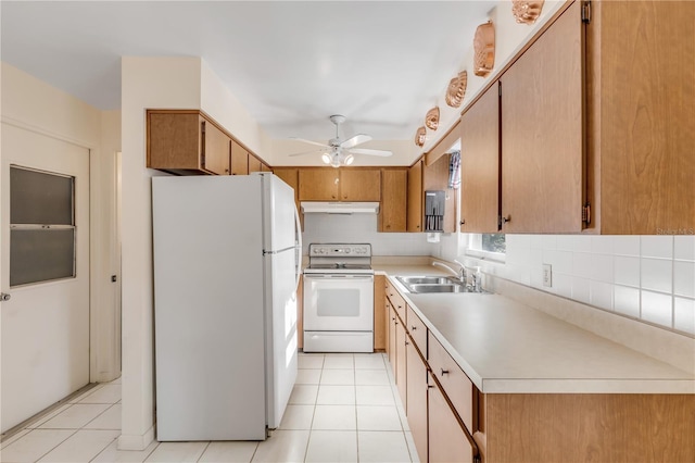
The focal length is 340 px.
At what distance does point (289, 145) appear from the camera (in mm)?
3928

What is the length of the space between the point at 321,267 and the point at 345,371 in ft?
4.24

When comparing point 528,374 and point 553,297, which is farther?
point 553,297

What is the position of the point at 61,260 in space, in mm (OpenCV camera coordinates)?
(-2242, 225, 2627)

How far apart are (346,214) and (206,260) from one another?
233 centimetres

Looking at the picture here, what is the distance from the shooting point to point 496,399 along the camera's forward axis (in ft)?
3.24

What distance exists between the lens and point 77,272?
2.73m

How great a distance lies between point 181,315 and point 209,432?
0.75 metres

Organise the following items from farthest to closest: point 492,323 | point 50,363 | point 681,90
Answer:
point 50,363, point 492,323, point 681,90

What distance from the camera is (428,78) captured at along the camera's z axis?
7.67ft

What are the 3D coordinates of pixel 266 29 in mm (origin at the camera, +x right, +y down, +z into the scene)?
(-429, -1068, 1777)

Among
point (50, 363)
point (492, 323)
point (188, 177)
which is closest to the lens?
point (492, 323)

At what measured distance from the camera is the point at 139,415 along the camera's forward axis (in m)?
2.05

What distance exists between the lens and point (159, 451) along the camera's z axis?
203 centimetres

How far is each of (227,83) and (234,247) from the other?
121 centimetres

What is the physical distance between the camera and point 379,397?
267cm

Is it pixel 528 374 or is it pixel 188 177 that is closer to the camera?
pixel 528 374

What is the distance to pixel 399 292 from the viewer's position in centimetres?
262

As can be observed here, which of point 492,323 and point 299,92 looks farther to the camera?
point 299,92

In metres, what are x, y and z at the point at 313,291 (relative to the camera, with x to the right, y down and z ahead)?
(-0.37, 0.65, 3.60)

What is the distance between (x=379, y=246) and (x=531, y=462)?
330 cm

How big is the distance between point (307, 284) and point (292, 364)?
1063 millimetres

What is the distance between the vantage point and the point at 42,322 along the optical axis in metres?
2.44
